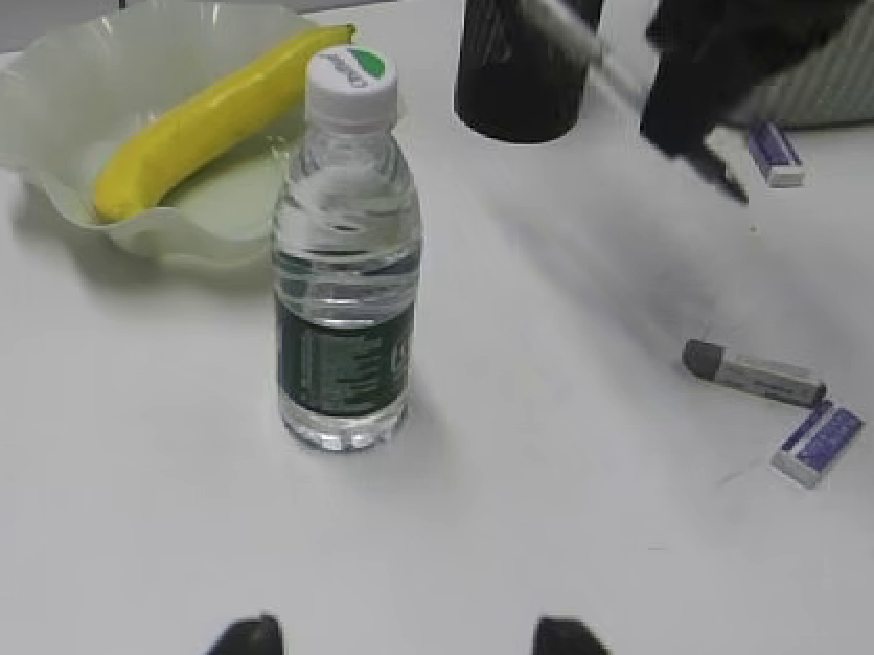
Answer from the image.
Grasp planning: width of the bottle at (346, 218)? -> 5.5cm
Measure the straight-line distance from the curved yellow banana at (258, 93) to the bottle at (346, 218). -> 21.7cm
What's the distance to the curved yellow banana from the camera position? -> 54.7cm
